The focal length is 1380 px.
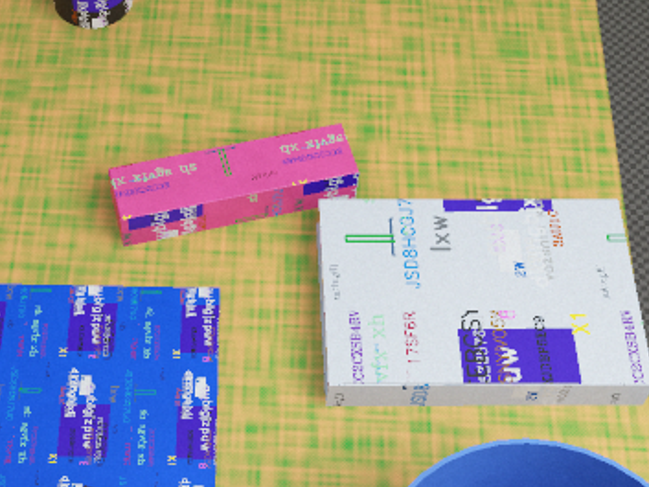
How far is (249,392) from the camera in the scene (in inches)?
38.05

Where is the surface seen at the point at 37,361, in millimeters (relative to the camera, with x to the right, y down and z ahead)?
(-200, 82, 958)

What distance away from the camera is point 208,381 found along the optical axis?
0.959m

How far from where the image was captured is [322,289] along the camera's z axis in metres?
1.012

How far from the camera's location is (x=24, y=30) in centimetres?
113.0

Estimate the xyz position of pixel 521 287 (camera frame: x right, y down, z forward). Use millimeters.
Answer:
(138, 31, 989)

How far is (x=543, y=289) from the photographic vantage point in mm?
990

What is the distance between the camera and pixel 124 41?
44.48 inches

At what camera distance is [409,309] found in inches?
38.32

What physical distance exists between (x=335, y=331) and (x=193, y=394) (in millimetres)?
107

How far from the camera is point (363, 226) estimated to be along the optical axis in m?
1.008

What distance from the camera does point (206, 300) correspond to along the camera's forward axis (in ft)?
3.258

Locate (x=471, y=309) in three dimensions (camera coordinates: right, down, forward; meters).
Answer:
(0.102, 0.046, 0.977)
